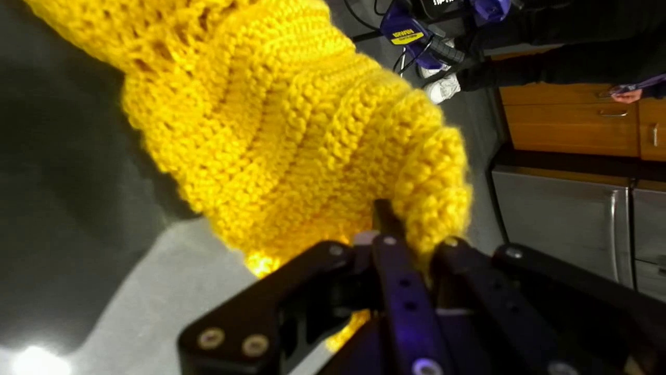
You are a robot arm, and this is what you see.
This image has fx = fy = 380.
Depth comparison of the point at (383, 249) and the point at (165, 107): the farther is the point at (165, 107).
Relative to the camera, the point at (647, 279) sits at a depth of 87.0 inches.
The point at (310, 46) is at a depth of 7.1 inches.
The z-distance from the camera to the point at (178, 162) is 7.2 inches.
